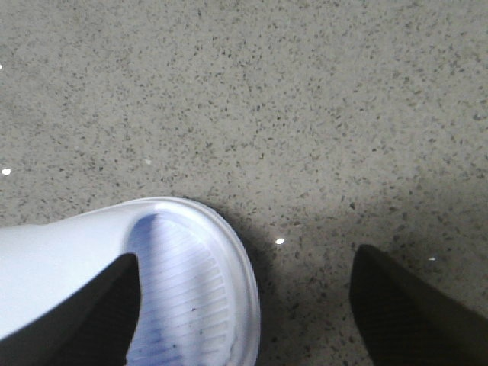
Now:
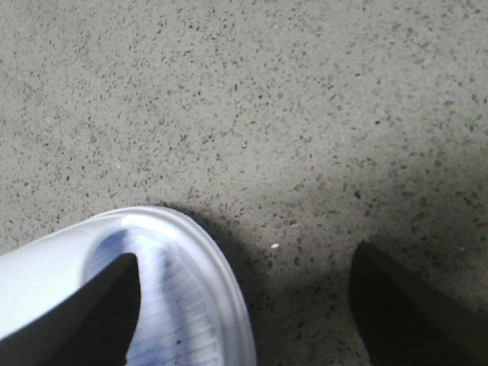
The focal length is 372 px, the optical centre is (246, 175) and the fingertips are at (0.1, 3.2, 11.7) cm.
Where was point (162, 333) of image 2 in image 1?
[178, 303]
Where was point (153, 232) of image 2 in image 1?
[182, 217]
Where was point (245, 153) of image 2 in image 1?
[261, 163]
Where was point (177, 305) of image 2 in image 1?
[195, 279]
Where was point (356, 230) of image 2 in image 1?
[349, 234]
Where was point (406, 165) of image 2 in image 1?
[394, 186]
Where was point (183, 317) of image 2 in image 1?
[200, 289]
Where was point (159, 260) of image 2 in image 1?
[184, 241]
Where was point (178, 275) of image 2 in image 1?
[201, 254]
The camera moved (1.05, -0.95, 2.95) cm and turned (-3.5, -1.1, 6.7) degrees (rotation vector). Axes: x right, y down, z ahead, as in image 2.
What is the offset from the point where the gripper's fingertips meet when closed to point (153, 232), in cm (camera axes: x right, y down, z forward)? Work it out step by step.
Same point in image 1: (182, 217)
Lens distortion: small
Corrected for the turn = (182, 217) rotated by (3.5, 1.1, -6.7) degrees = (194, 201)
Parallax in x = 194 - 153 = 41 px
Pixels from centre = 194 - 246 = -52 px
Depth = (focal length · move right - pixels from centre · move ahead) / parallax = (372 · 1.05 - (-52) · 2.95) / 41 = (390.6 - (-153.4)) / 41 = 544 / 41 = 13.3 cm
Right of the camera = (x - centre x) · depth / focal length = (153 - 246) · 13.3 / 372 = -3.3 cm
Down from the camera = (y - centre y) · depth / focal length = (232 - 175) · 13.3 / 372 = 2.0 cm
Offset = (right, down, depth) - fingertips = (-3.3, 2.0, 13.3) - (0.1, 3.2, 11.7) = (-3.4, -1.2, 1.6) cm
Would closing now pinch that exact spot? no
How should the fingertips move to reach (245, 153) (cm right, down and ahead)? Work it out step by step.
Same point in image 1: (261, 163)
Lens distortion: small
Corrected for the turn = (261, 163) rotated by (3.5, 1.1, -6.7) degrees = (265, 138)
Parallax in x = 265 - 245 = 20 px
Pixels from centre = 265 - 246 = 19 px
Depth = (focal length · move right - pixels from centre · move ahead) / parallax = (372 · 1.05 - 19 · 2.95) / 20 = (390.6 - 56.05) / 20 = 334.55 / 20 = 16.7 cm
Right of the camera = (x - centre x) · depth / focal length = (245 - 246) · 16.7 / 372 = 0.0 cm
Down from the camera = (y - centre y) · depth / focal length = (153 - 175) · 16.7 / 372 = -1.0 cm
Offset = (right, down, depth) - fingertips = (0.0, -1.0, 16.7) - (0.1, 3.2, 11.7) = (-0.1, -4.2, 5.0) cm
Would closing now pinch that exact spot? no
